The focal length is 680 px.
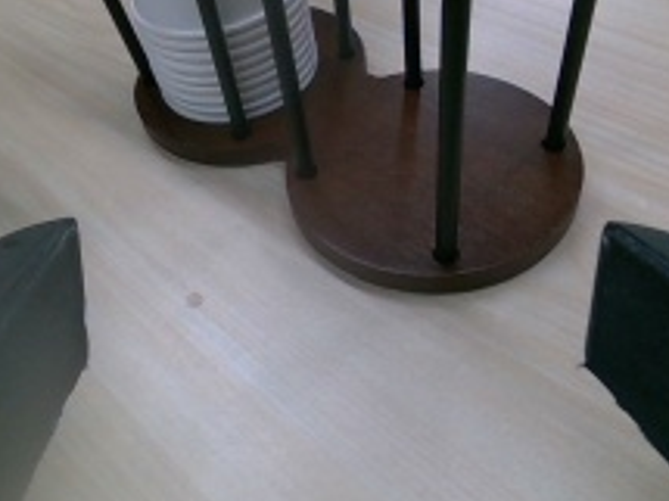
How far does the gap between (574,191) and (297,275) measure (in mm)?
99

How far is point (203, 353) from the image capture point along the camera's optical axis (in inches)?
8.84

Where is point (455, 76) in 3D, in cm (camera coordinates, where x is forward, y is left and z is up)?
(16.2, -2.9, 4.2)

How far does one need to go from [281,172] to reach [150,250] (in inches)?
2.41

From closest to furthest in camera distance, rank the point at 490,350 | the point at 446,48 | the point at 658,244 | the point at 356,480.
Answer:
the point at 658,244, the point at 446,48, the point at 356,480, the point at 490,350

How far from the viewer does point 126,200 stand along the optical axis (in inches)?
10.83

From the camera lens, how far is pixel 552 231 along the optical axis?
227mm

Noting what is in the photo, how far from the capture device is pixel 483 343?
0.22m

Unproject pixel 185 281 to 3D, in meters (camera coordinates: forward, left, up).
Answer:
(0.245, 0.055, -0.011)

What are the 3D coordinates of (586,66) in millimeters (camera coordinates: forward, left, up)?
(294, -107, 79)

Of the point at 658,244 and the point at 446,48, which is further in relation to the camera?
the point at 446,48

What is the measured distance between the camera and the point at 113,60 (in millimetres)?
342

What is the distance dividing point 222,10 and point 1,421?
0.20 m

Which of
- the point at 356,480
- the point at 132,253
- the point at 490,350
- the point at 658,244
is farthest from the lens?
the point at 132,253

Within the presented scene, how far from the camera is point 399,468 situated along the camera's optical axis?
0.20 m

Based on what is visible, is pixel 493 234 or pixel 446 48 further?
pixel 493 234

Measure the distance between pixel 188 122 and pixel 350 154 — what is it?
0.07 m

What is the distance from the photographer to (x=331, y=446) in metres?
0.20

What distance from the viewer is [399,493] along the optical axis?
19.0 centimetres

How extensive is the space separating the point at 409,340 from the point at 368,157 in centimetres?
7.5

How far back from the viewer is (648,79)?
11.19 inches

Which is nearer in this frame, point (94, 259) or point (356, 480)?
point (356, 480)

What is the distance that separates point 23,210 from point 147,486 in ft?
0.47
